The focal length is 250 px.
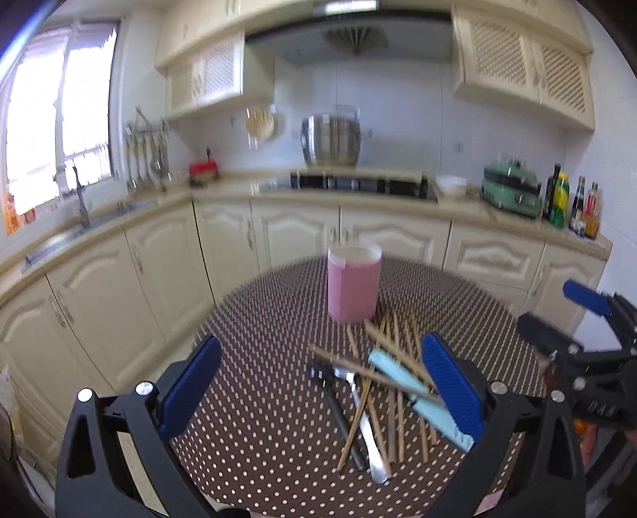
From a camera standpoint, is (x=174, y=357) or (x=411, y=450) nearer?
(x=411, y=450)

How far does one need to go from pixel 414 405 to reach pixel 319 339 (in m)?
0.167

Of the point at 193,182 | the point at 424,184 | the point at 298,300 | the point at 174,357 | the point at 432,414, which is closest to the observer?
the point at 432,414

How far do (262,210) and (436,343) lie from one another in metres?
1.007

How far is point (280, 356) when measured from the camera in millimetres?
318

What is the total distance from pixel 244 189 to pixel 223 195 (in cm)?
10.6

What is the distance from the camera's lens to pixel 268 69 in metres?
1.149

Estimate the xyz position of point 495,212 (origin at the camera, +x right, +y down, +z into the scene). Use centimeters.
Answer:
(66.7, -20.7, 74.3)

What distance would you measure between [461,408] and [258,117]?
1721 mm

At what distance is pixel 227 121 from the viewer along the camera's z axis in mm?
1481

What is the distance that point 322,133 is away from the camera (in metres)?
0.967

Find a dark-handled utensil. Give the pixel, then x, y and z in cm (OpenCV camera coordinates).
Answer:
(339, 414), at (2.0, 16.3, 23.4)

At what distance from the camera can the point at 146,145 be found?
1214 millimetres

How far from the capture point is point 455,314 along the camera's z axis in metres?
0.380

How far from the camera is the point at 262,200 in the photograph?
3.249ft

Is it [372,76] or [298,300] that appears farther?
[372,76]

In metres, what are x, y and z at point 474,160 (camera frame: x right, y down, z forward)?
(0.833, -0.574, 1.043)

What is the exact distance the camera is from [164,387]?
68 mm
